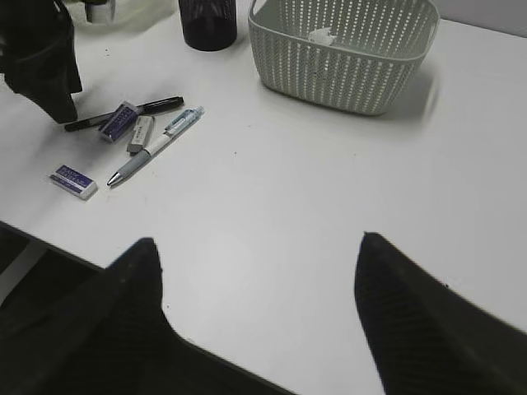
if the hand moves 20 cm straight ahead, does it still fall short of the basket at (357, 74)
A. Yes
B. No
A
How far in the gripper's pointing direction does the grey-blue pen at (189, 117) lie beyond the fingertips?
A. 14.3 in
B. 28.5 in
A
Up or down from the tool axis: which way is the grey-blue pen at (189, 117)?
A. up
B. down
B
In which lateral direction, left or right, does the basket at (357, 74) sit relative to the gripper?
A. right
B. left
A
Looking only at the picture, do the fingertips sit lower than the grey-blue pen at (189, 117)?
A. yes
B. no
A
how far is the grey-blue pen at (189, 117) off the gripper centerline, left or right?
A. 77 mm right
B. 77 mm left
B
